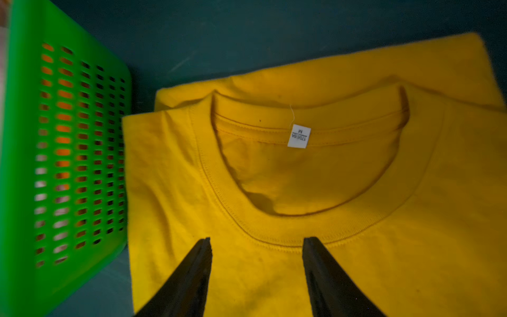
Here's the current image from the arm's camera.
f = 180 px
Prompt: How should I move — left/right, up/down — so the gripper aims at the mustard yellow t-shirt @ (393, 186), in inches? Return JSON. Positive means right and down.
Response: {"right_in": 3.9, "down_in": -0.5}

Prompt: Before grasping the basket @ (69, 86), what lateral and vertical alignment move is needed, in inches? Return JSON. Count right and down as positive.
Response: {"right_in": -5.1, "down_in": -2.8}

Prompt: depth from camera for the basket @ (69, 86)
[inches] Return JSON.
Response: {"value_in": 4.9}

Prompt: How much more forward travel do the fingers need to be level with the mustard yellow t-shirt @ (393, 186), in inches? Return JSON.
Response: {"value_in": 1.6}

